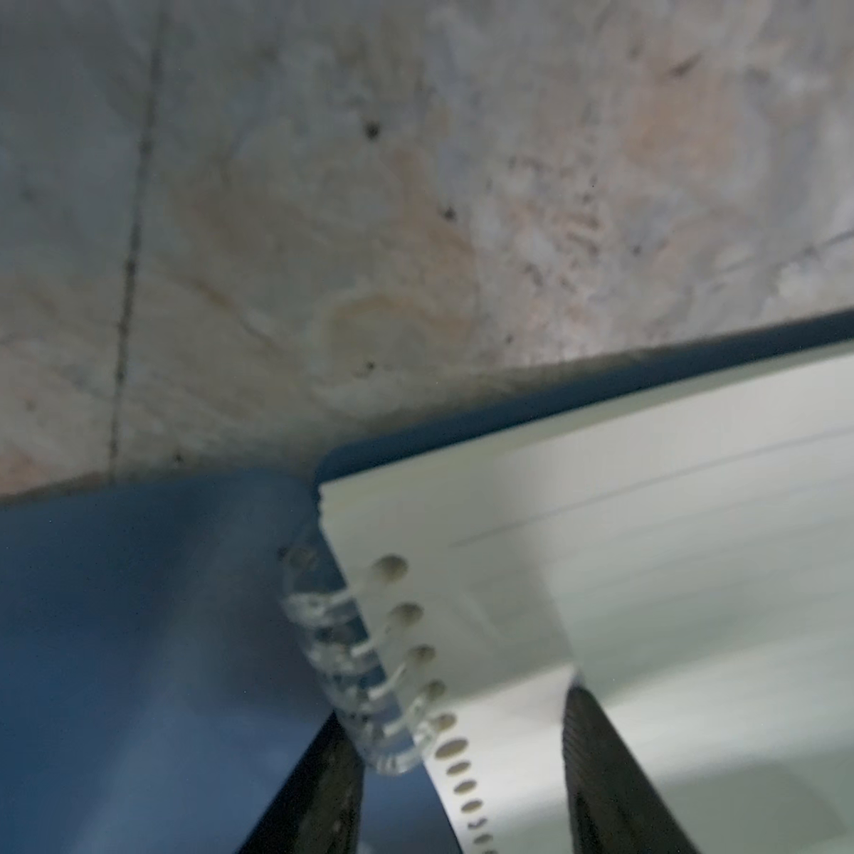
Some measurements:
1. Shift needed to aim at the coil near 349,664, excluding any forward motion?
left by 1.7 cm; up by 2.5 cm
